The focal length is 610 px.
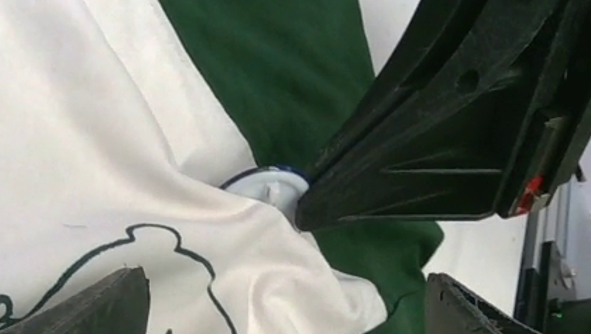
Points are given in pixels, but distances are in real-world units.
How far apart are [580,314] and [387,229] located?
255 millimetres

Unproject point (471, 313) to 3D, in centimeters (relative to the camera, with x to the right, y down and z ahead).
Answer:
(3.2, 2.6, 10.7)

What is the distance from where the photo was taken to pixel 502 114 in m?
0.220

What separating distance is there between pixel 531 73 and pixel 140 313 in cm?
14.8

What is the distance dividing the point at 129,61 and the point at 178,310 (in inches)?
3.56

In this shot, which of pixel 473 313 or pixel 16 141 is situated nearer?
pixel 473 313

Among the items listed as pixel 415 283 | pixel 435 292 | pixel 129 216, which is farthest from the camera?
pixel 415 283

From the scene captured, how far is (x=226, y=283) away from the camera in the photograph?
0.223 m

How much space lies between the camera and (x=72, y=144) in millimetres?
194

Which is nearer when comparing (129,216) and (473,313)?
(473,313)

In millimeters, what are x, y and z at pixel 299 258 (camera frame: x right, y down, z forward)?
(2, 37, 246)

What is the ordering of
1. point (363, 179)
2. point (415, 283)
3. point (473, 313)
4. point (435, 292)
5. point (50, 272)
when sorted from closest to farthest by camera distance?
point (473, 313), point (435, 292), point (50, 272), point (363, 179), point (415, 283)

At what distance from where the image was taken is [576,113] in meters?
0.214

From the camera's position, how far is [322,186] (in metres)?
0.228

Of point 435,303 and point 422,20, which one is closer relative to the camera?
point 435,303

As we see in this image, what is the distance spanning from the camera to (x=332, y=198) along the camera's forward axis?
0.227 metres

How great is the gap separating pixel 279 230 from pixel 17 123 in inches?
3.93

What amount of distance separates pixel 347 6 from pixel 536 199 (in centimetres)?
18.6

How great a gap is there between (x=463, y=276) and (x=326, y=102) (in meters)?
0.168

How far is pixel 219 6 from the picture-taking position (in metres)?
0.272

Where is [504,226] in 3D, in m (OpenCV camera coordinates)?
(0.172, 0.049, 0.497)

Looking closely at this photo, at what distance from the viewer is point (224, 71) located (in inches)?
10.36

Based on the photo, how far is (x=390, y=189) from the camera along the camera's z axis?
0.233 meters
